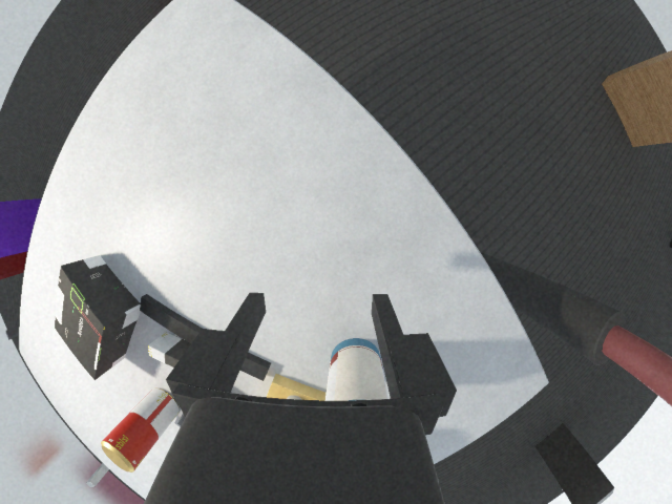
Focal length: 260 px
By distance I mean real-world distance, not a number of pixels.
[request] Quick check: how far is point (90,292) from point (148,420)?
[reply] roughly 6.9 inches
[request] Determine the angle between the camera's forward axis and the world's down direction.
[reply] roughly 10 deg
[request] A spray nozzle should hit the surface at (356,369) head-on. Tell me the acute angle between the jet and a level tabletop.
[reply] roughly 0 deg
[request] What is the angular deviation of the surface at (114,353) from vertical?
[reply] roughly 0 deg
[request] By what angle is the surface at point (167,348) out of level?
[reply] roughly 89 deg
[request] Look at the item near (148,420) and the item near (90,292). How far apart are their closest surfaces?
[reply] roughly 2.5 inches
